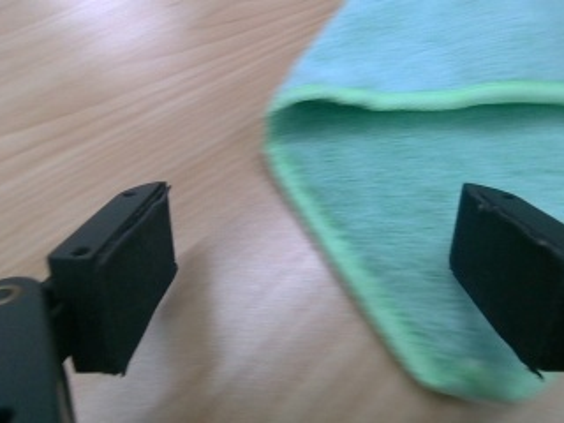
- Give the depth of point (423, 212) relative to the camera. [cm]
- It's 10.7 cm away.
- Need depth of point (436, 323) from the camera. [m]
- Close to 0.104 m.
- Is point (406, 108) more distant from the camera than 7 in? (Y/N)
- N
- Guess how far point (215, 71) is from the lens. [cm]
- About 14.8 cm.
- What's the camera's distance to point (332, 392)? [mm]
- About 97 mm from the camera.
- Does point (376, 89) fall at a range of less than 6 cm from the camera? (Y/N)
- N
